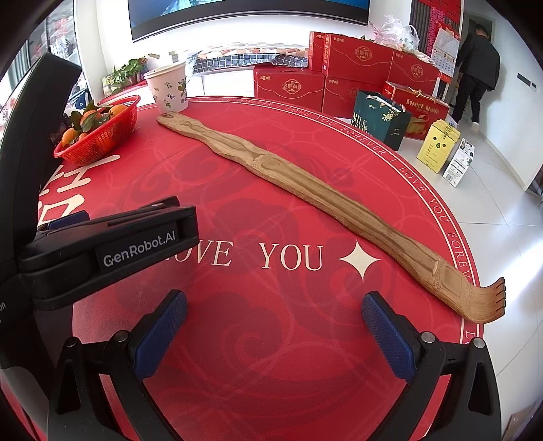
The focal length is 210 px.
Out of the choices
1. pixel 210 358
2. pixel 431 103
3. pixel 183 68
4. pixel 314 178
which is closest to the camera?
pixel 210 358

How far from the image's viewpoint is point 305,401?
0.08 metres

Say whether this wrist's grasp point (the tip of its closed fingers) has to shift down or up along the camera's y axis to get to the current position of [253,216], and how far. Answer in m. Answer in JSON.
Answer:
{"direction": "up", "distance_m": 0.047}

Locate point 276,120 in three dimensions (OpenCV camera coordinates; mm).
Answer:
(4, -144, 243)

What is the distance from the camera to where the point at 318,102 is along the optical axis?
1101 mm

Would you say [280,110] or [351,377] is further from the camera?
[280,110]

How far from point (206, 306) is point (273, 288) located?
4.1cm

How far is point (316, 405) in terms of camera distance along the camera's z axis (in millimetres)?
79

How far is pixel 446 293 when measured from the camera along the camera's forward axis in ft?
0.33

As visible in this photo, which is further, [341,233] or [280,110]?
[280,110]

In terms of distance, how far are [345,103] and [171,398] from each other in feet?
4.67

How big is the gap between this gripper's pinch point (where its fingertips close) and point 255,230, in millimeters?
42

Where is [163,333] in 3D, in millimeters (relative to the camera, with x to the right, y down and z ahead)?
(-51, 47, 78)

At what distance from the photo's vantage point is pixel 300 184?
158 mm

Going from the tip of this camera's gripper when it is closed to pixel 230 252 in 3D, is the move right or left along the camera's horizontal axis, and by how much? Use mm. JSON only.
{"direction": "left", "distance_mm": 29}

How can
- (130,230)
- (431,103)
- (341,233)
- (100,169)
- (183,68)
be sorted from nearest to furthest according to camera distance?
1. (130,230)
2. (341,233)
3. (100,169)
4. (183,68)
5. (431,103)

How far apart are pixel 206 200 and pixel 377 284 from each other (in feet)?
0.46

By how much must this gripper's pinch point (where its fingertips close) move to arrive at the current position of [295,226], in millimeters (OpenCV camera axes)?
(14, -40, 16)

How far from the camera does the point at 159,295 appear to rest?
11.4 cm

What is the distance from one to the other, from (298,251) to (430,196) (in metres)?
0.15

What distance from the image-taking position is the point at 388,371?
3.39 inches

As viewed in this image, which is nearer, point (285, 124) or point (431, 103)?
point (285, 124)

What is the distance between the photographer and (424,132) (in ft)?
3.44

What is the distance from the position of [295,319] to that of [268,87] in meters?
1.30

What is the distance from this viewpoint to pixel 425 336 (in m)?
0.06

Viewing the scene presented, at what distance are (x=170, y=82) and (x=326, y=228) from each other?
30.9 cm

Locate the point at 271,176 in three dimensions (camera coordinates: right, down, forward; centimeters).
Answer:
(-0.1, -4.4, 16.4)
